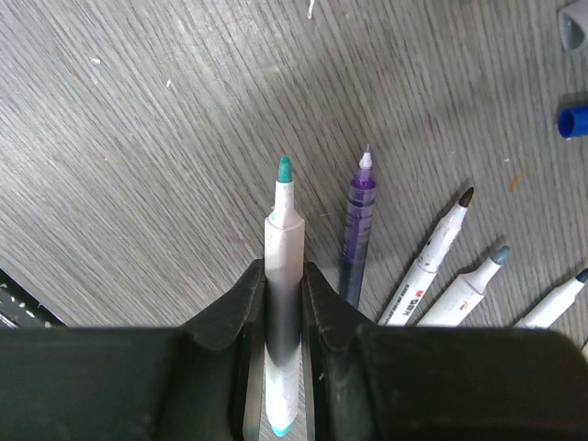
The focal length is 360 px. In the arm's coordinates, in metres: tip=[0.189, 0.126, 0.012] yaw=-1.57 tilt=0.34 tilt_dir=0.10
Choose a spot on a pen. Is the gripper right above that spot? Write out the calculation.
Pen: at (417, 280)
Spot straight below the gripper: (283, 267)
Gap right in the picture ≈ 0.054 m
Gap up in the picture ≈ -0.002 m
Picture right, in the arm's axes = (cos(yaw), sin(yaw)) = (cos(-1.57), sin(-1.57)) = (0.001, -1.000)
Picture up, in the arm's axes = (-sin(yaw), cos(yaw)) = (1.000, 0.001)
Move = gap right · picture right + gap up · picture up = 0.054 · (0.001, -1.000) + (-0.002) · (1.000, 0.001) = (-0.002, -0.054) m
Goal = tip + move = (0.189, 0.126) + (-0.002, -0.054) = (0.187, 0.072) m
Length of the move = √((-0.002)² + (-0.054)²) = 0.054 m
Lined up (within 0.02 m)? 0.054 ≥ 0.02, so no
